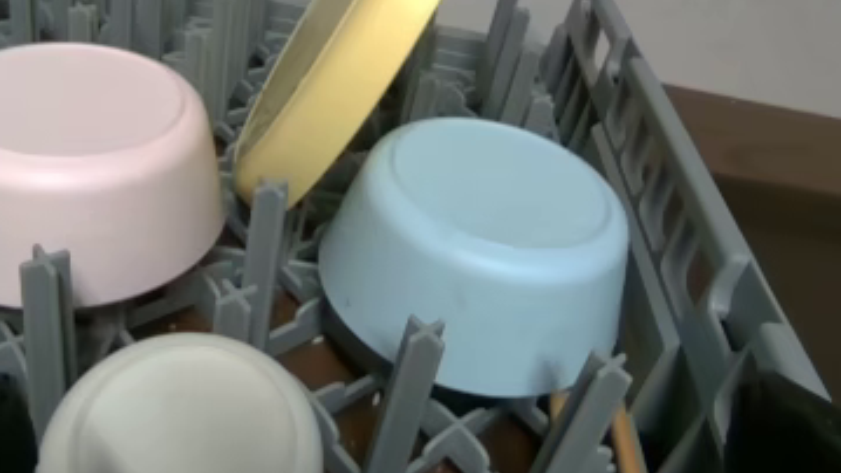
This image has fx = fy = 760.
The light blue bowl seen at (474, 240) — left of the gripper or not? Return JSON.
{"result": false}

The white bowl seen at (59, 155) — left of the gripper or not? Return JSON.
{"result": true}

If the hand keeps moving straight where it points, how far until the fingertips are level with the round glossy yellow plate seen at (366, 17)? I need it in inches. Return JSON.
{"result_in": 6.8}

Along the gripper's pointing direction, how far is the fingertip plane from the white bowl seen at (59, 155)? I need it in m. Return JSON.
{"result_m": 0.145}

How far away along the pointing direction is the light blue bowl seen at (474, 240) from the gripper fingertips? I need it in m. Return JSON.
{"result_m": 0.133}

